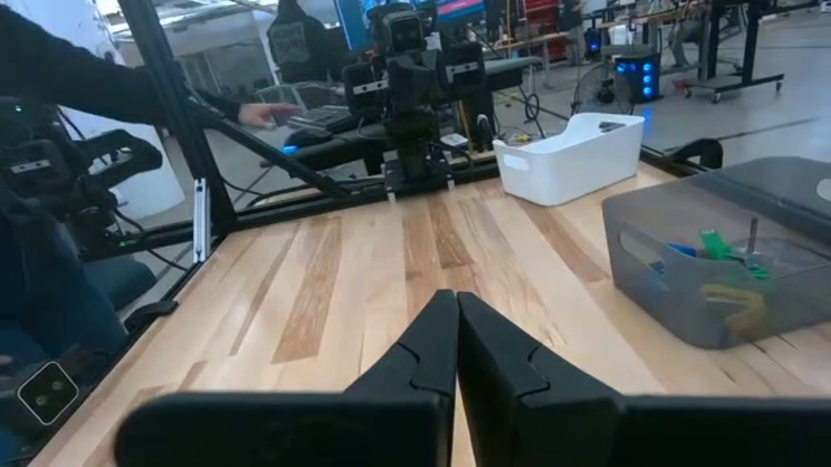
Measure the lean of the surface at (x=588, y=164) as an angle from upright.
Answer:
3 deg
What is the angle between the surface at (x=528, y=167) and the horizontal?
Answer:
86 deg
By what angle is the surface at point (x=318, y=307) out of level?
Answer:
0 deg
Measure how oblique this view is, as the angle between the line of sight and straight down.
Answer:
65 deg
